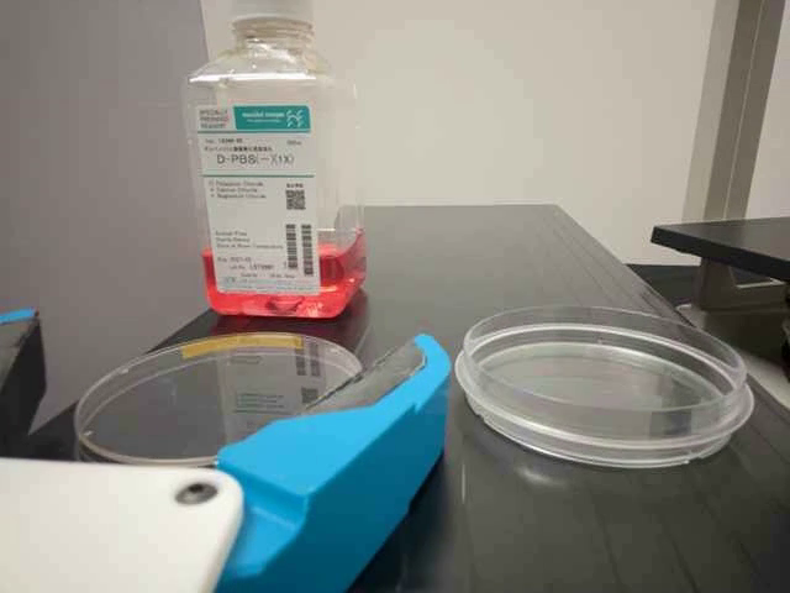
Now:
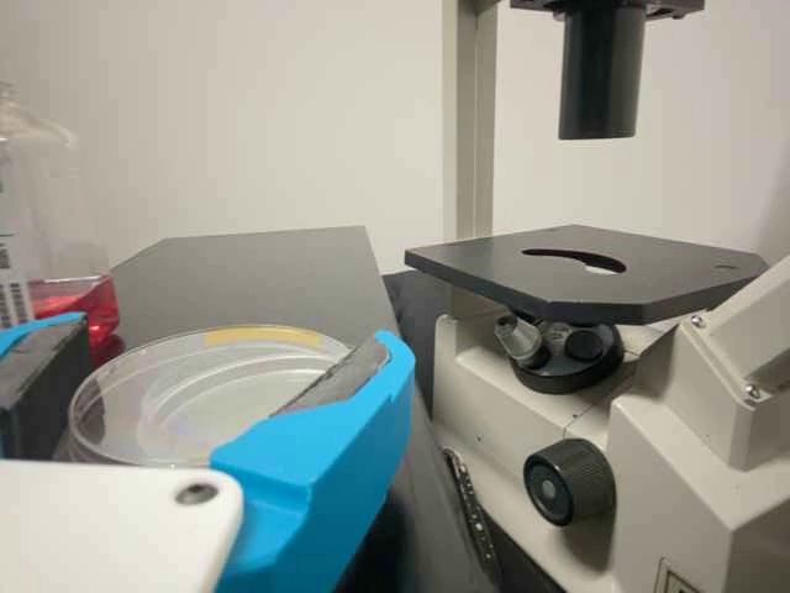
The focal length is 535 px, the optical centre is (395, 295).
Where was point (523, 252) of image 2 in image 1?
out of view
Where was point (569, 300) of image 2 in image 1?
out of view
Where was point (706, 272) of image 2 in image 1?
out of view
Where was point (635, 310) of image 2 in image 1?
out of view
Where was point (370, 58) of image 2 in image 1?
out of view
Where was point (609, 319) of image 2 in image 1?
out of view
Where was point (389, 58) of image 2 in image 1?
out of view
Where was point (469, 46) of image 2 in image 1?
out of view
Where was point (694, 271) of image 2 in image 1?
out of view
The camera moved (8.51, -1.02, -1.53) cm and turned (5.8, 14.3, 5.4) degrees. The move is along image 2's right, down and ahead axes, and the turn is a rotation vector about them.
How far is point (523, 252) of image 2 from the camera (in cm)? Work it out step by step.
Match in image 1: out of view, so can't triangulate
Depth by eye ≈ 39.7 cm
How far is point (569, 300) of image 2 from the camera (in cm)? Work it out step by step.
Match in image 1: out of view, so can't triangulate
Depth by eye ≈ 27.5 cm
